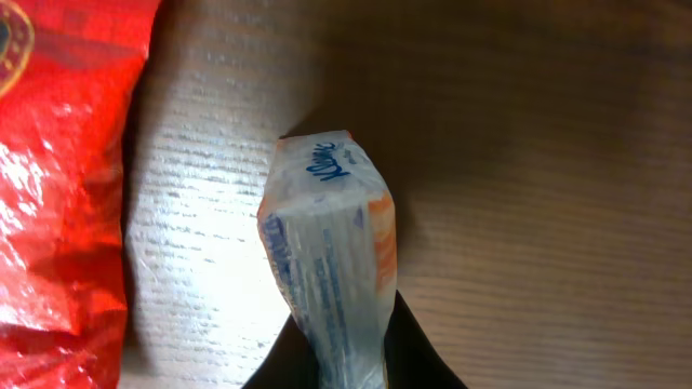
farther target (the spot at <550, 214>, the red snack bag at pixel <54, 172>):
The spot at <550, 214>
the spot at <475, 304> depth beyond the spot at <76, 178>:
0.054 m
dist the red snack bag at pixel <54, 172> to the spot at <646, 214>:
0.184 m
depth at the spot at <271, 281>:
0.127 m
the spot at <646, 214> distance from viewpoint:
0.127 m
